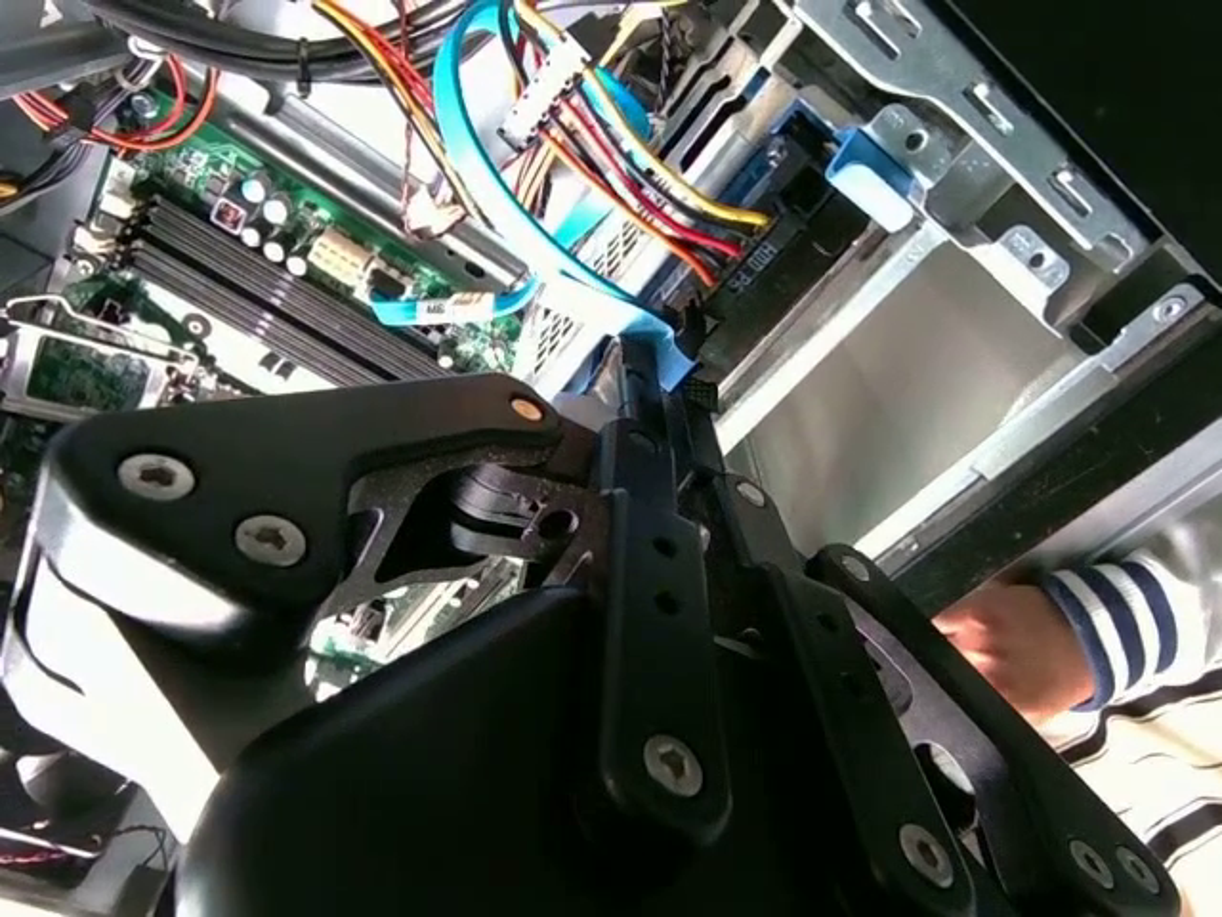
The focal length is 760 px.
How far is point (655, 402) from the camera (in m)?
0.140
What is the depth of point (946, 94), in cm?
12.0
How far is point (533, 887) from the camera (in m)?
0.057
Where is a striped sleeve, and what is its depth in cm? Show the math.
Location: (1135, 616)
Edge pixels: (1115, 565), (1151, 690)
Span in pixels = √((1151 − 1115)² + (690 − 565)²) = 130 px
Physical span ≈ 6.7 cm
Distance = focal length × physical span ÷ span in pixels = 760 × 6.7 ÷ 130 = 39.2 cm
